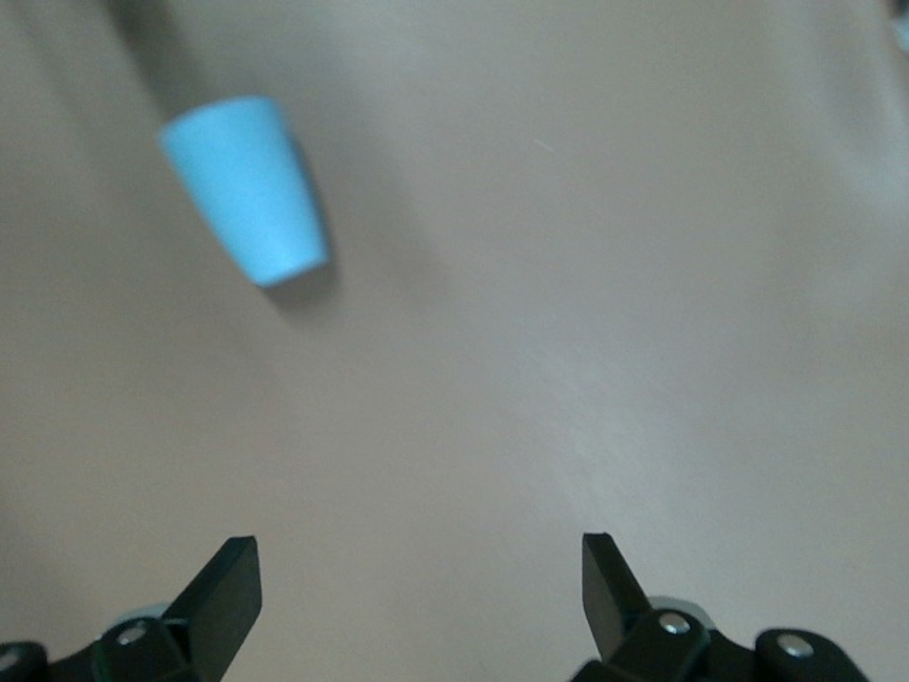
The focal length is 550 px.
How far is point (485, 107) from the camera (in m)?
0.379
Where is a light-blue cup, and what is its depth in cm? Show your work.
Position in the image: (232, 152)
Edges: (210, 103), (285, 278)
Size in pixels = √((285 - 210)² + (278 - 103)²) = 190 px
Physical size ≈ 11.0 cm
Distance from the camera = focal length · physical size / size in pixels = 550 · 11.0 / 190 = 31.8 cm
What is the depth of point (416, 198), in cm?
39.2
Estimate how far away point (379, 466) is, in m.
0.425
